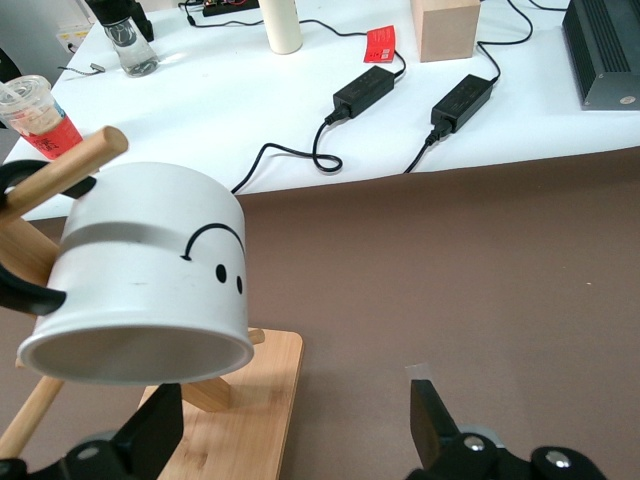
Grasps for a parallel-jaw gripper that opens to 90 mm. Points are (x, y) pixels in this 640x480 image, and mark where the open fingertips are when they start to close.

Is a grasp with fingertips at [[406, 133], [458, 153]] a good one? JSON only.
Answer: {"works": false, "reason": "off_balance"}

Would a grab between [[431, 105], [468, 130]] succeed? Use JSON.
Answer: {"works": true}

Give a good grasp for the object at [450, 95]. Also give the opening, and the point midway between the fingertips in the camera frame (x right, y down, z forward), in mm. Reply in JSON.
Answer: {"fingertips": [[433, 101], [485, 116]], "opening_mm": 87, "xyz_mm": [214, -214, 608]}

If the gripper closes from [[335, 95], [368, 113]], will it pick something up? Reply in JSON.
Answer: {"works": true}

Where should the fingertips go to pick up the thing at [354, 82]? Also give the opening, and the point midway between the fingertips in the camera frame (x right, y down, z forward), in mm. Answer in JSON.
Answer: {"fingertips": [[326, 100], [364, 118]], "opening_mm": 86, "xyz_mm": [37, -226, 646]}

